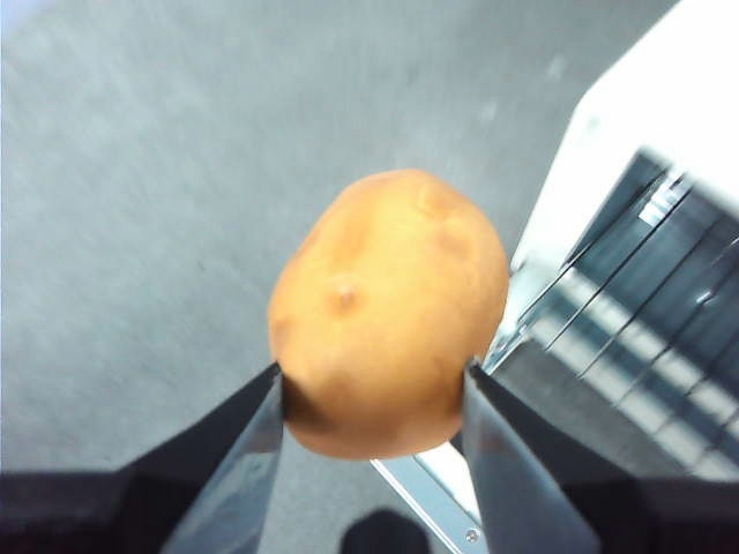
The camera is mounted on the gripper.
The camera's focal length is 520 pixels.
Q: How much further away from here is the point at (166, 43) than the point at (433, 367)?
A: 34.3 cm
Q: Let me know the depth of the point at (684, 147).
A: 18.7 cm
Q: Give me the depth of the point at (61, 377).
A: 36.7 cm
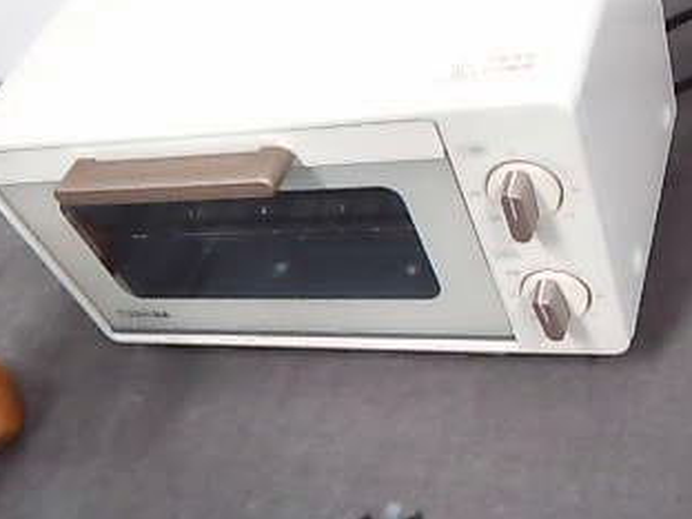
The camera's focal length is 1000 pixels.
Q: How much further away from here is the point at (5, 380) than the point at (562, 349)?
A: 14.8 cm
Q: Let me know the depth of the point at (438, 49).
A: 47.9 cm
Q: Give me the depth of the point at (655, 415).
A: 53.8 cm
